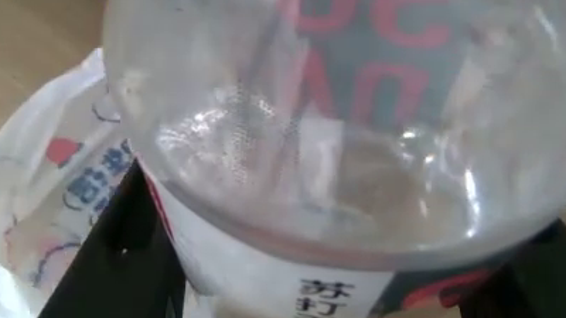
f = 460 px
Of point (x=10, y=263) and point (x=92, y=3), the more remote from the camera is point (x=92, y=3).
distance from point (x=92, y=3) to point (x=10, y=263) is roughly 278 mm
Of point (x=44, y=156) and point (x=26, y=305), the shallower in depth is point (x=26, y=305).
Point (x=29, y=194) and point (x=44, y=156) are 31 mm apart.
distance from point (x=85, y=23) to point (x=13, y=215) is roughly 213 mm
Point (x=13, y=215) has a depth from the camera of 331 mm.
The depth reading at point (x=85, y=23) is 448 mm.
